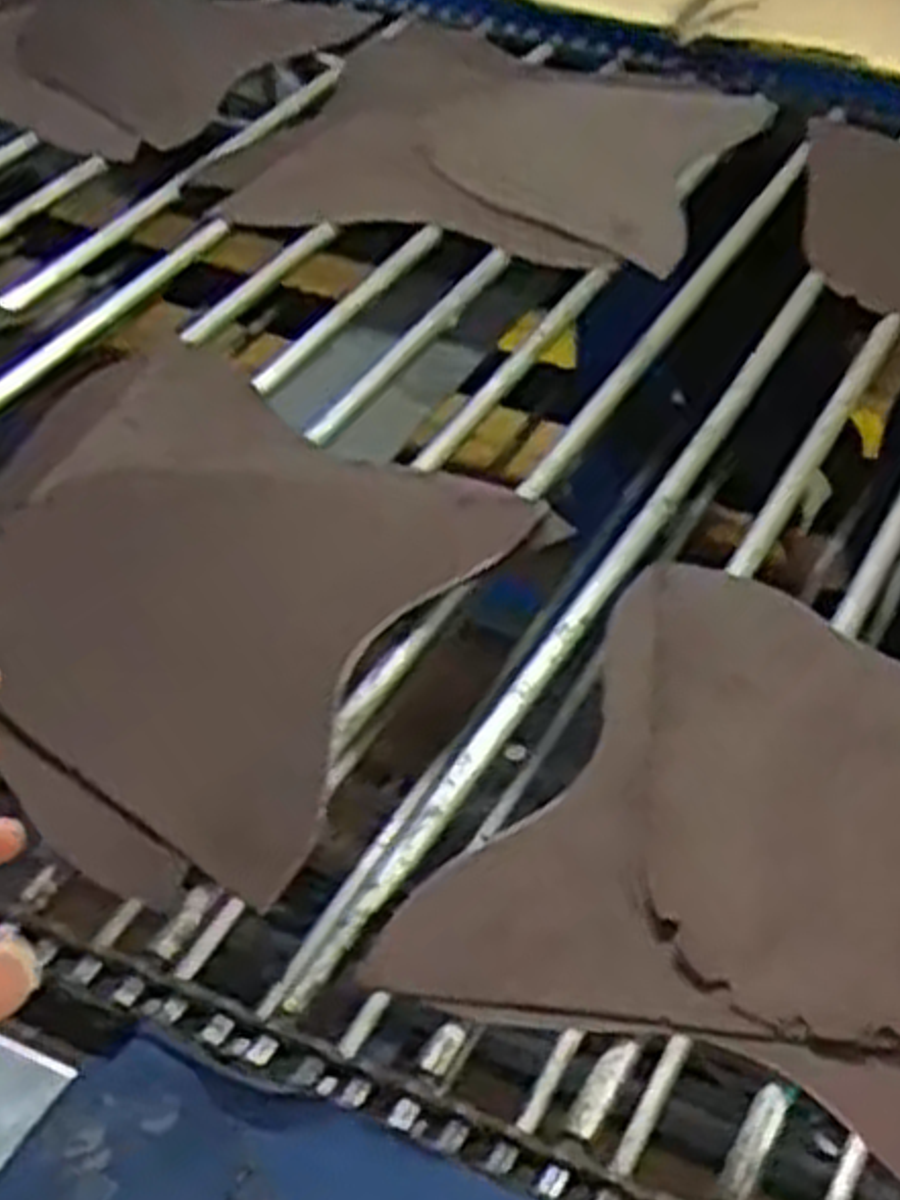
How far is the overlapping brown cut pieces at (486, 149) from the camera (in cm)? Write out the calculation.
Endpoints: (205, 171), (687, 237)
Real size ≈ 32.6 cm
Apparent size = √((687 − 205)² + (237 − 171)²) = 486 px
Focal length ≈ 1530 px
Distance = focal length × real size ÷ apparent size = 1530 × 32.6 ÷ 486 = 102.6 cm
